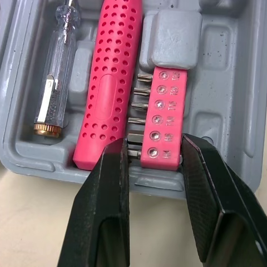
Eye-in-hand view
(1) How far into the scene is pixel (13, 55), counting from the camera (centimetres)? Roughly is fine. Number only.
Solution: 11
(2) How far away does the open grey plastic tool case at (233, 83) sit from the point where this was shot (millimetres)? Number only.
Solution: 108
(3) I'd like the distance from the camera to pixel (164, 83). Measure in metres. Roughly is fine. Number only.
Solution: 0.10
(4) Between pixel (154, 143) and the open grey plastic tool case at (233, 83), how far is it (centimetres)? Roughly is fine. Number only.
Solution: 5
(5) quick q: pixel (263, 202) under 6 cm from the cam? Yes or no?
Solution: No
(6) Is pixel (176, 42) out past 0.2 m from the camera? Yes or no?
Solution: No
